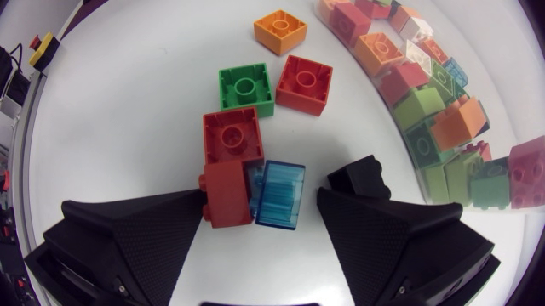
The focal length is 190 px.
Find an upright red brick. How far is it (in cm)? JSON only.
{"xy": [232, 135], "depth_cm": 11.2}
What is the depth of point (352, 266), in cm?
6.2
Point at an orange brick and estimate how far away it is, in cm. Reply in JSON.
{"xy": [281, 31], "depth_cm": 13.5}
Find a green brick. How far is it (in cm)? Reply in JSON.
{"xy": [247, 89], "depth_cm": 12.6}
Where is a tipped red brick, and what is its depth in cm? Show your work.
Location: (226, 197)
Edges: (224, 162), (230, 226)
Apparent size = √((230 - 224)² + (226 - 162)²) = 64 px
True size ≈ 3.0 cm
Depth = focal length × true size / apparent size = 190 × 3.0 / 64 = 8.9 cm
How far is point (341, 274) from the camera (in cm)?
9.9
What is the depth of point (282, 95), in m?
0.12
